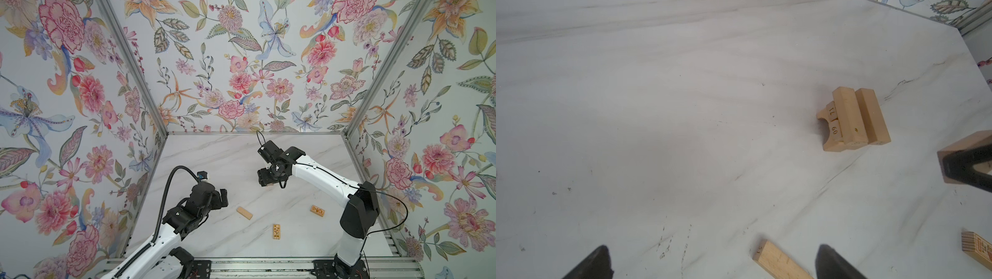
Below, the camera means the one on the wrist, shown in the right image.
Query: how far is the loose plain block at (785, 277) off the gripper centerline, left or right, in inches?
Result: I need to move sideways to line up with the loose plain block at (785, 277), and the move is 3.1 in right.
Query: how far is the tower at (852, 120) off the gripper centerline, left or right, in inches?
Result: I need to move sideways to line up with the tower at (852, 120), and the move is 7.2 in right.
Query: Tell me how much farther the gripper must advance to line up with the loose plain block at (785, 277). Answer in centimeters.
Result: Along the tool axis, the loose plain block at (785, 277) sits beyond the tool tip by 7.9 cm.
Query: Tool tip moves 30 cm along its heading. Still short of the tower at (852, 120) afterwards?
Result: No
